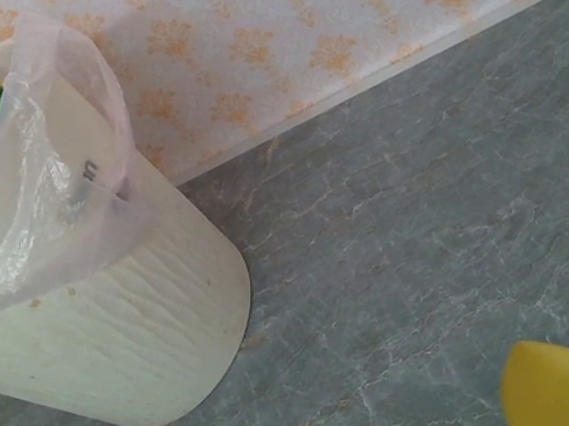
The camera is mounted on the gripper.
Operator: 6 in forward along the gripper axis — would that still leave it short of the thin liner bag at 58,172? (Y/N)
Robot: Y
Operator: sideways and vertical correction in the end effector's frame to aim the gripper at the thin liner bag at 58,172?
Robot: left: 10.5 cm, then down: 7.0 cm
